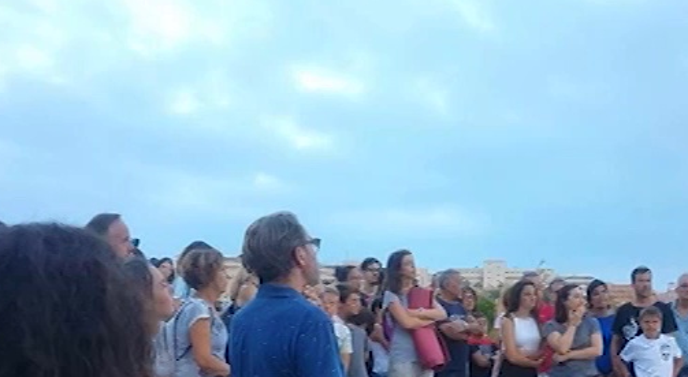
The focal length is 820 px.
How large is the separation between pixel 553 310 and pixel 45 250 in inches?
290

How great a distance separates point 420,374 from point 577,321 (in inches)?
60.3

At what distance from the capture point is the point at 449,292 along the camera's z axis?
7.79 m

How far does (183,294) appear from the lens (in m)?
6.31

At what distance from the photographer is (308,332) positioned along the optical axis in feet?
8.97

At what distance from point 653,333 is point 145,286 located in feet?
21.3

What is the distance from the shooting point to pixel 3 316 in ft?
4.26

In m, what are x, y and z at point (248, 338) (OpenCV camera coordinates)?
(-0.33, 0.52, 2.86)

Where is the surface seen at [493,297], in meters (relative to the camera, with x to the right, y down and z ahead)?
(2.81, 2.05, 15.26)

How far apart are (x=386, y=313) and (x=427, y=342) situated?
46 centimetres

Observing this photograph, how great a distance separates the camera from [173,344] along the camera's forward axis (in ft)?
16.8

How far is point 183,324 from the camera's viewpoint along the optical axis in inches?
204

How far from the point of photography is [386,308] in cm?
729

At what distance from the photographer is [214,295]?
17.6ft

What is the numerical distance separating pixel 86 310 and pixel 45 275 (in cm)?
8

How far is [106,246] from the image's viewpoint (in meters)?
1.44

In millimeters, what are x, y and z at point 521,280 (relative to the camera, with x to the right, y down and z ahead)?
(1703, 881, 7723)
